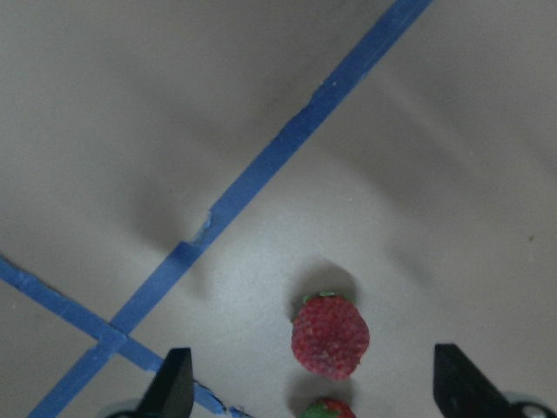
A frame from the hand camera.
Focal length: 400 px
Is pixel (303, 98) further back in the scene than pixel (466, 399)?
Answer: yes
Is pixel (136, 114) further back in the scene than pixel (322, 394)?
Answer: no
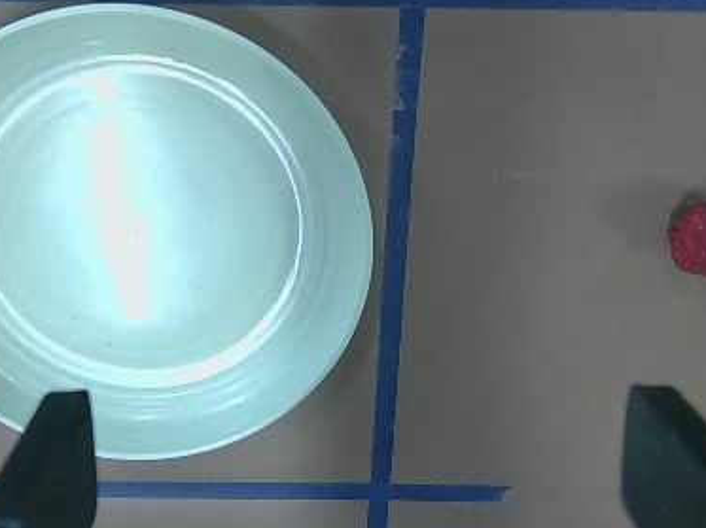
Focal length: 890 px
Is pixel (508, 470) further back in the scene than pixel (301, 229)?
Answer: yes
